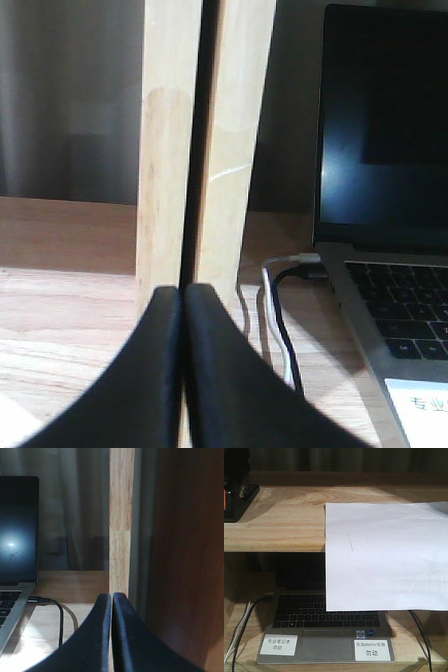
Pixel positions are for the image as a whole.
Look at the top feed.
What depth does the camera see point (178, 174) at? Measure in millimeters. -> about 172 millimeters
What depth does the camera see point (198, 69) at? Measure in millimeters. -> about 168 millimeters
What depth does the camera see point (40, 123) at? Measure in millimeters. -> about 520 millimeters
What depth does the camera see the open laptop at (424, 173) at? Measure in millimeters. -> about 460 millimeters
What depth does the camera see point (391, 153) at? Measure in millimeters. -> about 456 millimeters
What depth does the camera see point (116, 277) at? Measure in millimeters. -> about 398 millimeters
